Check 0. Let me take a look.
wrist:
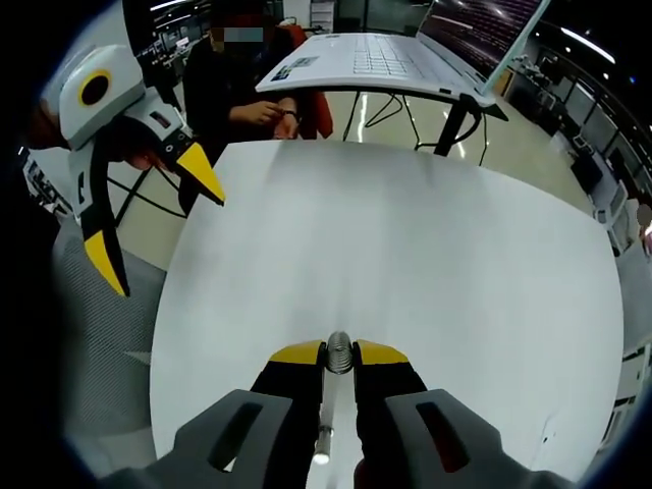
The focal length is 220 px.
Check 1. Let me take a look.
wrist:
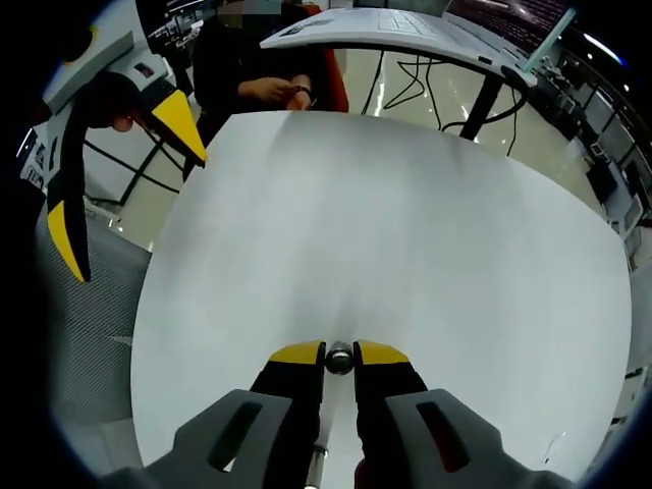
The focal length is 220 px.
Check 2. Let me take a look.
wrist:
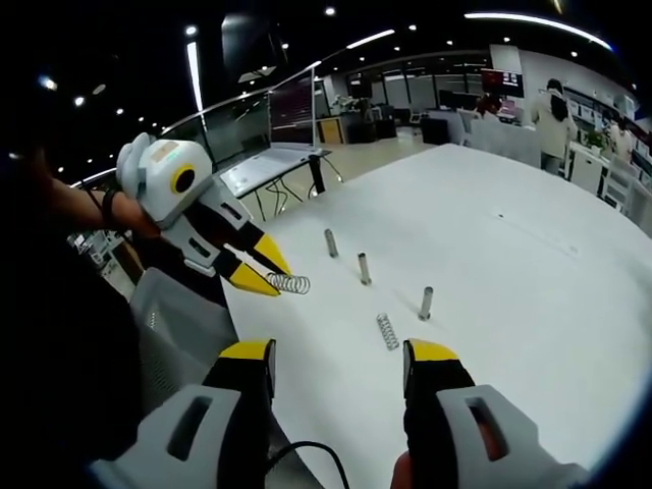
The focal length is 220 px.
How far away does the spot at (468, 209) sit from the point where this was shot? 450 mm
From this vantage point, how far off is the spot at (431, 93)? 3917 mm
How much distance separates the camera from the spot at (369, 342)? 263 mm
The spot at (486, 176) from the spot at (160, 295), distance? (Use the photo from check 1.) 416 mm
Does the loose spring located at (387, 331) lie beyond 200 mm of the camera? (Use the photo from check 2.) Yes
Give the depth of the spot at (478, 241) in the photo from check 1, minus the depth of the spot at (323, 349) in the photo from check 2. -80 mm
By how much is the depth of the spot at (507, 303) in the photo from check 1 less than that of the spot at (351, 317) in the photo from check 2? 139 mm
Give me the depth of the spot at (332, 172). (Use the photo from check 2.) 3244 mm
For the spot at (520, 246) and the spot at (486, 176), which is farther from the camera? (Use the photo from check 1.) The spot at (486, 176)
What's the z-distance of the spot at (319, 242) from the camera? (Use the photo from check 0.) 241 mm
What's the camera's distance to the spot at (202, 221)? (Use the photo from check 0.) 255 mm
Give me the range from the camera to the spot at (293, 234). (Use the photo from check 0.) 246 mm
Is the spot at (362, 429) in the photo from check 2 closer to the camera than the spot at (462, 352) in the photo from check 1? No
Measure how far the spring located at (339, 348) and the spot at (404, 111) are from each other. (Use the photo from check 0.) 2220 mm
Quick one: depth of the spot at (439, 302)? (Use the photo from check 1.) 167 mm
